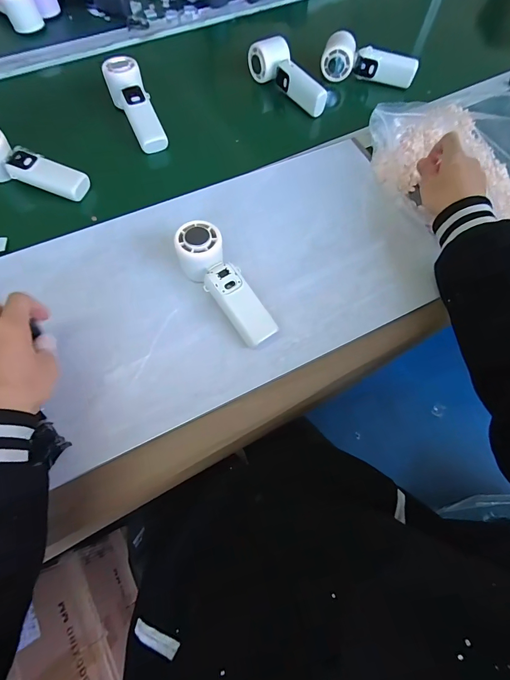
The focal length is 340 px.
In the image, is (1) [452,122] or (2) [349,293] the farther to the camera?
(1) [452,122]

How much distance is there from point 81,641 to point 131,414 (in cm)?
48.3

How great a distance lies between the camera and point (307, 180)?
0.51 m

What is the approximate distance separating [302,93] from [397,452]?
1040mm

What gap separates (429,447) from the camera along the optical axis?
110.2 cm

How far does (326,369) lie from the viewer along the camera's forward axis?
16.62 inches

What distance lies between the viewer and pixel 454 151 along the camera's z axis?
16.65 inches

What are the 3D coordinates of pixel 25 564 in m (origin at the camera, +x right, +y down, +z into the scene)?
(-0.169, 0.165, 0.252)

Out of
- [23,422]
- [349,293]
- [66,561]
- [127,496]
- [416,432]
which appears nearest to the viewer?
[23,422]

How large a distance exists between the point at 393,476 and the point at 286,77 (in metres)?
1.11

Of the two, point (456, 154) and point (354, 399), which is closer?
point (456, 154)

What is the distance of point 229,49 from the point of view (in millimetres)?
802

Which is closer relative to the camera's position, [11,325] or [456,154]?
[11,325]

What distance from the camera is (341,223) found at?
0.48 metres

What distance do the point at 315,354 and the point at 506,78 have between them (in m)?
0.70

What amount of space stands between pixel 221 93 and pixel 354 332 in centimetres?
78.4

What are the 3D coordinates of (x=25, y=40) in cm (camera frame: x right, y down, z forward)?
(-44.7, -58.4, 67.0)

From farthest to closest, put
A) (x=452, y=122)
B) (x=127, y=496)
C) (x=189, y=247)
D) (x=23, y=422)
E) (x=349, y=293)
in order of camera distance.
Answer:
(x=452, y=122)
(x=349, y=293)
(x=189, y=247)
(x=127, y=496)
(x=23, y=422)

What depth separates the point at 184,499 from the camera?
42.6 centimetres

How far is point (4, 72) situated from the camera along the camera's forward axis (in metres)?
0.61

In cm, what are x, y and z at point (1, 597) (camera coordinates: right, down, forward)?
(-17.2, 17.5, 23.3)

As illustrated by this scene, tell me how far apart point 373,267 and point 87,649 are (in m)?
0.75

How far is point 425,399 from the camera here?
3.775 ft
